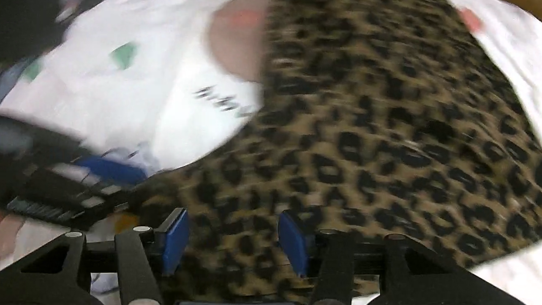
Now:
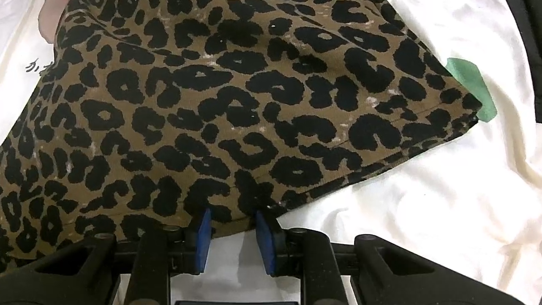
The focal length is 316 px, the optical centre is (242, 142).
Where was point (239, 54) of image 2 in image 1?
[436, 148]
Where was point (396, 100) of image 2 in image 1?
[529, 205]
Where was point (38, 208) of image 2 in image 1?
[240, 247]
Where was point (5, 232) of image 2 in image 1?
hidden
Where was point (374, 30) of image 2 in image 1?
[520, 145]
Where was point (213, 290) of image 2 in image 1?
out of view
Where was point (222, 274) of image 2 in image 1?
out of view
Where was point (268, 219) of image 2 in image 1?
on the gripper
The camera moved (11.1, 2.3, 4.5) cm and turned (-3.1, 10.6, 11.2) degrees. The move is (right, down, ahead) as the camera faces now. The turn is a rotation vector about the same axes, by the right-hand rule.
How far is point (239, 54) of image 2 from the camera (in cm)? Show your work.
In image 1: (436, 148)
Lens distortion: too large to triangulate
Estimated depth ≈ 20.3 cm
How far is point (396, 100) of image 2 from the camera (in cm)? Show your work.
In image 1: (529, 205)
Lens distortion: too large to triangulate
Estimated depth ≈ 17.1 cm
